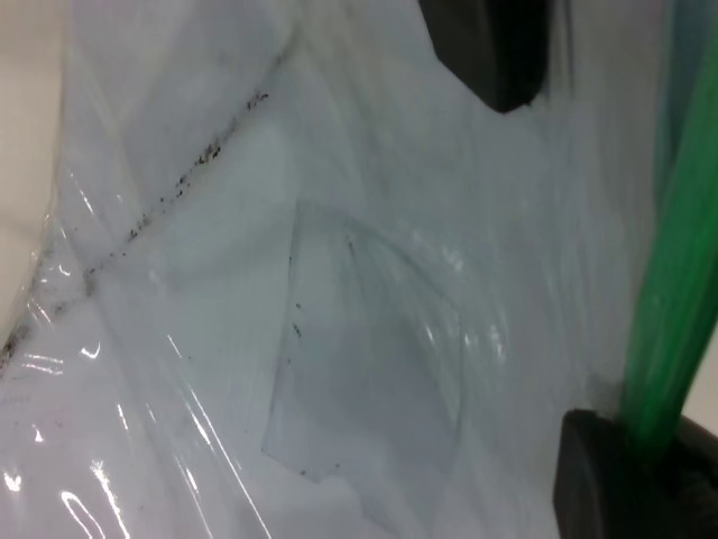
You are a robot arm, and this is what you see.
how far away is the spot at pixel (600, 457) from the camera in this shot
10.6 centimeters

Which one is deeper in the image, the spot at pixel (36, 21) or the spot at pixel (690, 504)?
The spot at pixel (36, 21)

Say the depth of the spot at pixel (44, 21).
28.6 centimeters

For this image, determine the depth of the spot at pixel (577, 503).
10.8 centimeters

